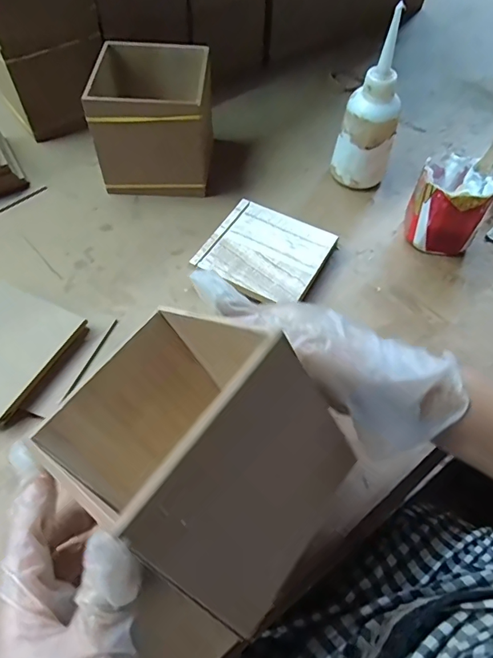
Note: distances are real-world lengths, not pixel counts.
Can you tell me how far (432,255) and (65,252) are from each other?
37.7 cm

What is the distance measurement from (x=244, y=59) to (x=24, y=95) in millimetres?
341

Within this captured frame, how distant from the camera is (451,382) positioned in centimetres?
25.3

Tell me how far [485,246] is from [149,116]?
0.366 meters

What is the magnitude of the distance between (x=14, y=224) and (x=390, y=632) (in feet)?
1.650

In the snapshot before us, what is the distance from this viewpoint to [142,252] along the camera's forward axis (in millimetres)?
459

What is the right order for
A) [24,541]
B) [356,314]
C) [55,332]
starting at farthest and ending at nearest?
[356,314] > [55,332] > [24,541]

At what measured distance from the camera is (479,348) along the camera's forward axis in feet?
1.309

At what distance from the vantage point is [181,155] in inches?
18.15

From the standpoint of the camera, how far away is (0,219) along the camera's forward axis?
477 millimetres

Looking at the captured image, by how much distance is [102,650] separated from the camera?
0.576 ft

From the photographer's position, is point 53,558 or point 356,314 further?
point 356,314

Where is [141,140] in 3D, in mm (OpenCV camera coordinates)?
(-106, -188, 449)

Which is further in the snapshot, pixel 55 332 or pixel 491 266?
pixel 491 266

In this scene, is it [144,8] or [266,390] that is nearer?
[266,390]

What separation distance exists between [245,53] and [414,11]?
29.4cm

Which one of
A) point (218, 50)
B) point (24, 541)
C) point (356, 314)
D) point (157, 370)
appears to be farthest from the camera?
point (218, 50)

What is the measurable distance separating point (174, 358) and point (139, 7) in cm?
42.4

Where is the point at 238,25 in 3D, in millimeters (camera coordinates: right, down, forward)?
(-11, -440, 650)

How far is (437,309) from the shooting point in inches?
16.73

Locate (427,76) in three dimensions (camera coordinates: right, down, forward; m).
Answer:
(0.258, -0.359, 0.638)

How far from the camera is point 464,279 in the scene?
0.446m

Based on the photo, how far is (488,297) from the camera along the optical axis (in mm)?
435
